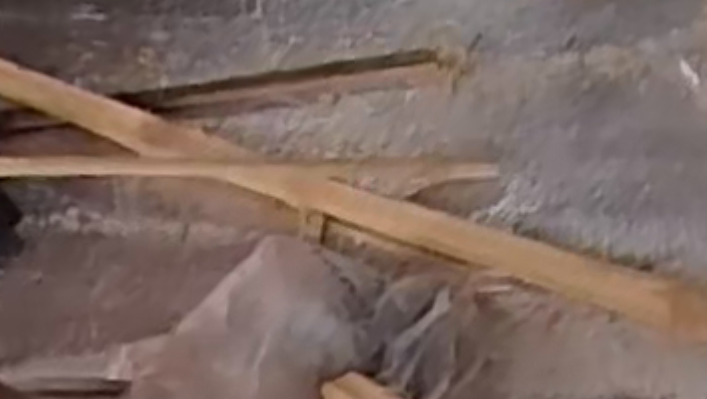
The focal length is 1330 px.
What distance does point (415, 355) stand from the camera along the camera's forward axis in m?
0.62

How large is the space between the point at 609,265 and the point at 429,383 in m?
0.12

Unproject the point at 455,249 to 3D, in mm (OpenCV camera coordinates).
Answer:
(53, 26, 688)

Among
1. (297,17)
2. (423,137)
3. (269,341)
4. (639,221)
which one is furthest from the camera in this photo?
(297,17)

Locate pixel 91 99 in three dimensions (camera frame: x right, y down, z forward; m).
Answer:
(-0.151, -0.058, 0.779)

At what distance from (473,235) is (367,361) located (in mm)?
100

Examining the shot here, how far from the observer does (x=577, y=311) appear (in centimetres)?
66.3

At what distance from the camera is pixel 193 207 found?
0.73 metres

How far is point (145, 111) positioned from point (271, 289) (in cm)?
19.2

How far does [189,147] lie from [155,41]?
151 mm

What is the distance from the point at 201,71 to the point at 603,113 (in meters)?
0.26

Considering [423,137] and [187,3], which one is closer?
[423,137]

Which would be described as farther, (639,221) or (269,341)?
(639,221)

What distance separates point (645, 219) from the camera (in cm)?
70.2

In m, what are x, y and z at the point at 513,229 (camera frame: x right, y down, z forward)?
(0.084, 0.016, 0.693)

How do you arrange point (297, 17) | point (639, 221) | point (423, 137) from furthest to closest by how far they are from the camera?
point (297, 17) → point (423, 137) → point (639, 221)

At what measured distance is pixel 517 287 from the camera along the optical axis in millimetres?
677

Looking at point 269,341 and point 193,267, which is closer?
point 269,341

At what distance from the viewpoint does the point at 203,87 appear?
0.81 metres

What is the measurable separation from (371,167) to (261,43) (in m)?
0.15

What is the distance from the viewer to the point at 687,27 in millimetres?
841

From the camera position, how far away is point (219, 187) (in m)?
0.73

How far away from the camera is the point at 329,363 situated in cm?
62.0
